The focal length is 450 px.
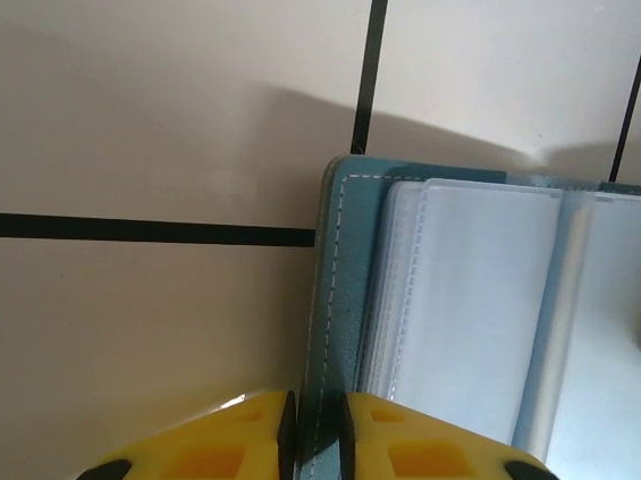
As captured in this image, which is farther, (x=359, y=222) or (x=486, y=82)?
(x=486, y=82)

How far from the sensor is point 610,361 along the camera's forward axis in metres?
0.13

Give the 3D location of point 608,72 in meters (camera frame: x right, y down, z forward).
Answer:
(0.086, -0.050, 0.135)

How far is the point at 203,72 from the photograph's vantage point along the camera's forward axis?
8.1 cm

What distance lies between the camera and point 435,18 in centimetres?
10.3

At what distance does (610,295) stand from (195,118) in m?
0.12

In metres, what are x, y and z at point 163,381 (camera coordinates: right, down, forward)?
(-0.032, 0.029, 0.090)

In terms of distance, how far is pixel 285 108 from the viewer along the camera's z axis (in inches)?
3.55

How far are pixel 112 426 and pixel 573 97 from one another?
0.14 metres

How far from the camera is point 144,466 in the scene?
0.06 meters

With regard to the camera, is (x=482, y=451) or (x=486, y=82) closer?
(x=482, y=451)

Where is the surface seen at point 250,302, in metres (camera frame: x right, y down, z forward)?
(-0.015, 0.013, 0.095)

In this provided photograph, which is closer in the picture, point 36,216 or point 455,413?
point 36,216

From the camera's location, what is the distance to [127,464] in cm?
6.2

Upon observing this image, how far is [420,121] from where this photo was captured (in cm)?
10.7

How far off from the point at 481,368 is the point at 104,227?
3.59 inches

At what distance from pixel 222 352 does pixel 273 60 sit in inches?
2.38

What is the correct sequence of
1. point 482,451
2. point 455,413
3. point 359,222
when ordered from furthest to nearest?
point 455,413
point 359,222
point 482,451

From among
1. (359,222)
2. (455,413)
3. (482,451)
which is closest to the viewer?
(482,451)

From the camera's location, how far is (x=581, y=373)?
0.430 ft

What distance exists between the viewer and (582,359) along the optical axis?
0.428 ft

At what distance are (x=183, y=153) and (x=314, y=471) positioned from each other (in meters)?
0.07

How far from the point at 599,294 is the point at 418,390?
6.5 cm
